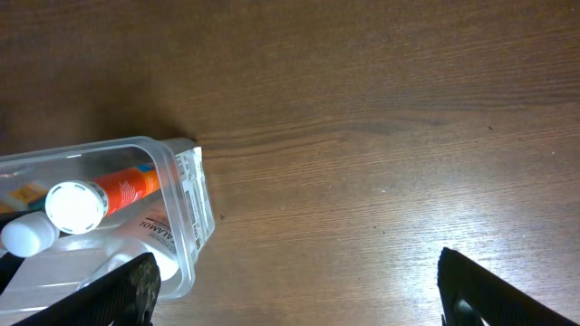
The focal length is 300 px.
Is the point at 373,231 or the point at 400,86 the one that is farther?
the point at 373,231

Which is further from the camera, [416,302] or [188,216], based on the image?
[416,302]

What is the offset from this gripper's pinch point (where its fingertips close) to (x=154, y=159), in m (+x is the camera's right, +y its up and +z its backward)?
(-0.097, 0.036, -0.119)

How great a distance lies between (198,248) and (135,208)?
117 mm

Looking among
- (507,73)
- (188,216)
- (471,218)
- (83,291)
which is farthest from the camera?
(471,218)

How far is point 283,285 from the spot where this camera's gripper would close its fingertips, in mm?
266

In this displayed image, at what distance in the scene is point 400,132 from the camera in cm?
29.5

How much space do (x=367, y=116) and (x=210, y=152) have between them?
0.549 feet

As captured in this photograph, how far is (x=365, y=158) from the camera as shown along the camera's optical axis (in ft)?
0.994

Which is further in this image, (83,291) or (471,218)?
(471,218)

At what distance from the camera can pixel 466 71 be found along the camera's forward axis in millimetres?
280

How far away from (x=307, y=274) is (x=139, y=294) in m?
0.274

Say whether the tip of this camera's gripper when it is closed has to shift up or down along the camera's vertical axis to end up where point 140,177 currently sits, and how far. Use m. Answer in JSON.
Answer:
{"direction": "up", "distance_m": 0.022}

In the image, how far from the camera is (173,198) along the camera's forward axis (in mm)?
222

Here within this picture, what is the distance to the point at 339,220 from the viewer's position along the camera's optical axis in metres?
0.318

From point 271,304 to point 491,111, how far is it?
0.313m

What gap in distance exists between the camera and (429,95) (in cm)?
28.7

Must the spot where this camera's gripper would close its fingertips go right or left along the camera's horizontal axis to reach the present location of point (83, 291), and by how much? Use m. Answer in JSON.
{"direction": "left", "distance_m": 0.047}

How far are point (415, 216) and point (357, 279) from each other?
0.312 ft

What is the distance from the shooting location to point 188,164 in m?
0.271

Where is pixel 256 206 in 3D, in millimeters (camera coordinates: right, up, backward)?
(-34, -49, -322)

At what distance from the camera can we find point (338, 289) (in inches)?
13.14

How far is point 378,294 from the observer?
1.087 feet

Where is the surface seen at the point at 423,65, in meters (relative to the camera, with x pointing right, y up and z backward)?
(0.131, 0.093, -0.282)

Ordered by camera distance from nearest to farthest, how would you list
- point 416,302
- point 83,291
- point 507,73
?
point 83,291 < point 507,73 < point 416,302

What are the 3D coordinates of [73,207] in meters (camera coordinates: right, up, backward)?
(-0.133, -0.029, -0.181)

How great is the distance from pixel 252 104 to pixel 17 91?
0.857ft
